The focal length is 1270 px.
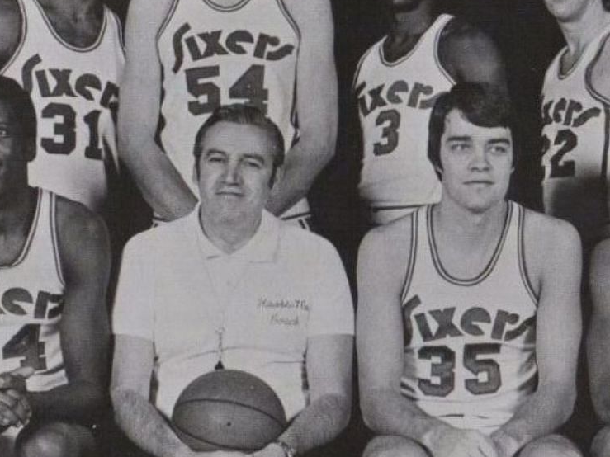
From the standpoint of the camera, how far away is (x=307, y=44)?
8.19 feet

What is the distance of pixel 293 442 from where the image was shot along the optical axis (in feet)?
7.04

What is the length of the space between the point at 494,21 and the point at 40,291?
40.7 inches

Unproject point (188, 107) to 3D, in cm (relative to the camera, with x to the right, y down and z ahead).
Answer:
(-23, -24, 247)

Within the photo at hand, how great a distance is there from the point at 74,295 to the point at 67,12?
23.3 inches

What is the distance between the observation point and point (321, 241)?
2379 mm

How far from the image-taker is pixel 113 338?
233 cm

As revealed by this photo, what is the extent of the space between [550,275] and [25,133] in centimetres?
102

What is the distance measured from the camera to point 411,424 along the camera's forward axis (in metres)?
2.17

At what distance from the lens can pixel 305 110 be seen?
8.15 ft

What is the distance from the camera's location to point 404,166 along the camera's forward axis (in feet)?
8.25

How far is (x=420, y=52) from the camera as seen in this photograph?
100.0 inches

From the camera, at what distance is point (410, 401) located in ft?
7.45

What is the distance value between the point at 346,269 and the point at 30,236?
1.96 feet

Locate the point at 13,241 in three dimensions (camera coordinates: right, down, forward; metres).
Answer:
(-0.54, 0.02, 2.36)

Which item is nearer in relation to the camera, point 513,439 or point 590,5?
point 513,439

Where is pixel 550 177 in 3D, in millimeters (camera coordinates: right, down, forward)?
(489, -101, 2530)

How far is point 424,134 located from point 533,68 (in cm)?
26

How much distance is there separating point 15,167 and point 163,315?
0.41 meters
